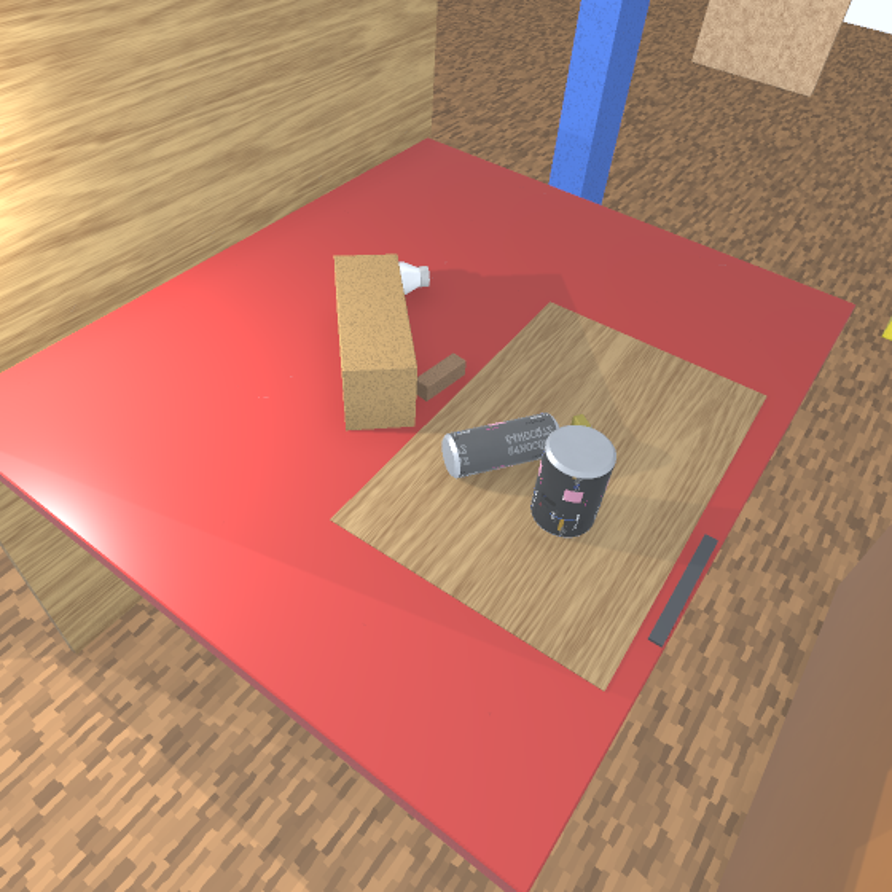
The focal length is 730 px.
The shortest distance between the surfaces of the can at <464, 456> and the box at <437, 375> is 0.093 m.
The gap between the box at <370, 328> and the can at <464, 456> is 0.058 m.
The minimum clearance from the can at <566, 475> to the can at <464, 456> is 0.032 m.
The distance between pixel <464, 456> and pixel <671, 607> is 0.272 m.
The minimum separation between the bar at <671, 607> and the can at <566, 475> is 0.108 m.
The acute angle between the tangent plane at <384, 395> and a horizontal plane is 90°.
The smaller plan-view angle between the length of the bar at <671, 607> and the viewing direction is 31°.
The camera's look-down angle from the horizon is 47°.
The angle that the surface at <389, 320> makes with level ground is 0°.
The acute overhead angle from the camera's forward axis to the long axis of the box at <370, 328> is 12°.
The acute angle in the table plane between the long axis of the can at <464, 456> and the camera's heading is 67°.
